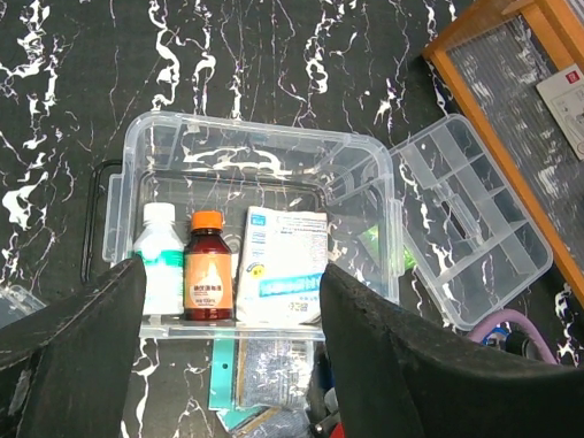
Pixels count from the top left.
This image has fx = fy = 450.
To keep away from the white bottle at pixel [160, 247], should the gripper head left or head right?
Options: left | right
right
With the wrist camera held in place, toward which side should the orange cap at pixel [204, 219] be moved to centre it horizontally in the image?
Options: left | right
right
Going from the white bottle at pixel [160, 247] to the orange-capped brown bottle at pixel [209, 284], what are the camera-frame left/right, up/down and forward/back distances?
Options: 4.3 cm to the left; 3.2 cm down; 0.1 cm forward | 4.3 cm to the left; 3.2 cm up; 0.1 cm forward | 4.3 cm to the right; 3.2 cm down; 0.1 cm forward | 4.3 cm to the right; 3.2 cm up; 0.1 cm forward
4.3 cm to the right; 3.2 cm down; 0.1 cm forward
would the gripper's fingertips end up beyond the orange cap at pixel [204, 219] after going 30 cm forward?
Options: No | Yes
Yes
